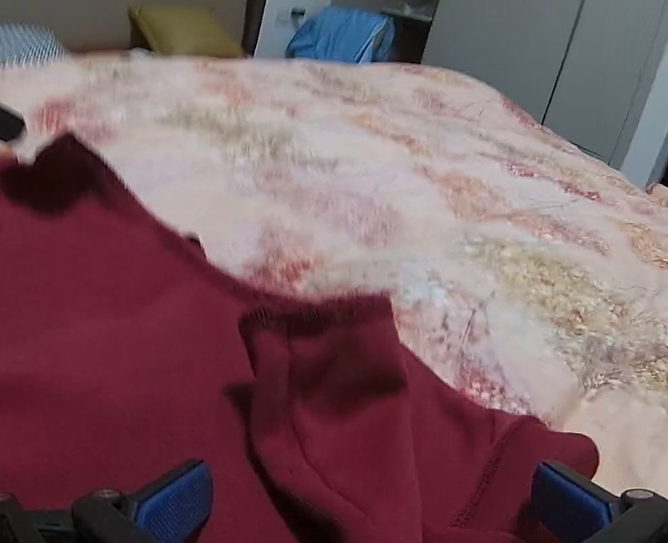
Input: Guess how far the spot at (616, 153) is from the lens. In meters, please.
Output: 2.281 meters
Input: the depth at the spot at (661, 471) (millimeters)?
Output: 209 millimeters
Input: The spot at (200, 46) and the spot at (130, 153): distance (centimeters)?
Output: 136.8 centimeters
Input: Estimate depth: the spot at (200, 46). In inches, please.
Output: 63.7 inches
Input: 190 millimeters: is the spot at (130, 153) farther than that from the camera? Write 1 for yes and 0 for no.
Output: 1
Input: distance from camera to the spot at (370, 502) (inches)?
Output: 5.0 inches
